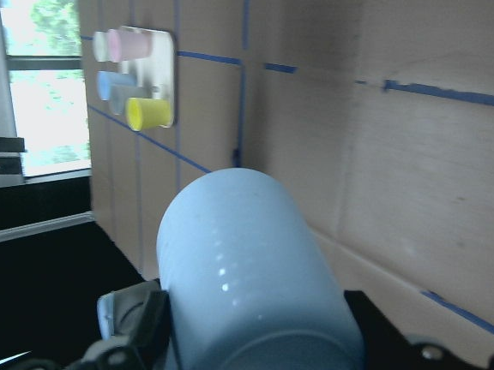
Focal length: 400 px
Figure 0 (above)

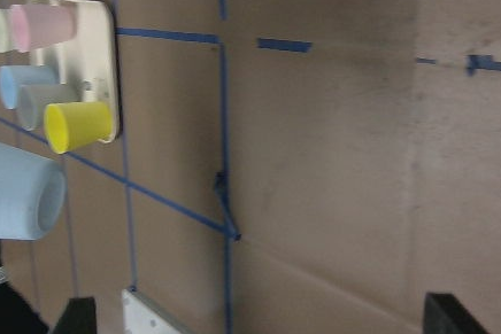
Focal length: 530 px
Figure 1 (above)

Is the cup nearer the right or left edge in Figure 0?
Left
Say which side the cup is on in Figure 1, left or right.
Left
